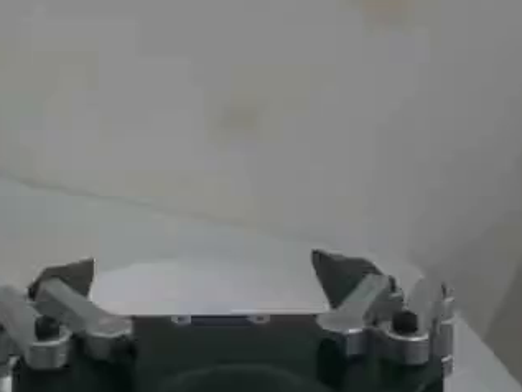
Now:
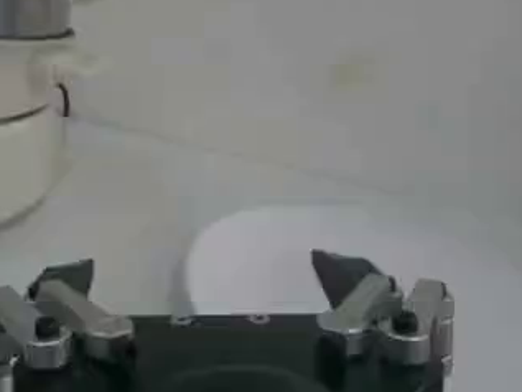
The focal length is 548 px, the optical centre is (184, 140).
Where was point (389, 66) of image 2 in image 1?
[274, 118]
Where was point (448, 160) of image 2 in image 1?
[332, 206]
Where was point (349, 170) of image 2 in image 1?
[241, 217]
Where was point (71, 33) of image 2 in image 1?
out of view
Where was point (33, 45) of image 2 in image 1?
out of view
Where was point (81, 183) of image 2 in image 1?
out of view
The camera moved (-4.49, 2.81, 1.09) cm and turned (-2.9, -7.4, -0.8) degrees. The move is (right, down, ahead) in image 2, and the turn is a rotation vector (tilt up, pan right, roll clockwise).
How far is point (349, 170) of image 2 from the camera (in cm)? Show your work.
Same point in image 1: (241, 217)
Lens distortion: small
With the camera's turn undone = (241, 217) rotated by (2.9, 7.4, 0.8) degrees = (312, 192)
Disparity in x = 312 − 349 = -37 px
Pixels from centre = 312 − 184 = 128 px
Depth = (focal length × move right − pixels from centre × move ahead) / disparity = (548 × (-4.49) − 128 × 1.09) / (-37) = (-2460.52 − 139.52) / (-37) = -2600.04 / (-37) = 70.3 cm
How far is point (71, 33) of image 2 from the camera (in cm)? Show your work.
Same point in image 1: out of view, so can't triangulate
Depth by eye ≈ 44.9 cm
